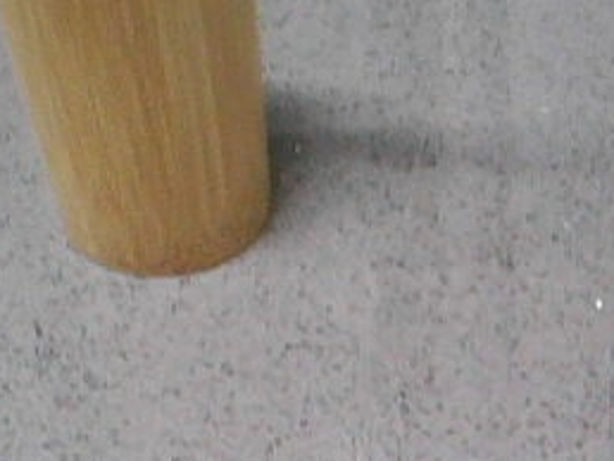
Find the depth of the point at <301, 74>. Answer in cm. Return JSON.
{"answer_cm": 53.2}
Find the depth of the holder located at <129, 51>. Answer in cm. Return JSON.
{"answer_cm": 37.1}
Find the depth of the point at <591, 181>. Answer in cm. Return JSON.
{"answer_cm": 47.4}
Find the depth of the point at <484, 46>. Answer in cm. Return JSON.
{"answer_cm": 54.5}
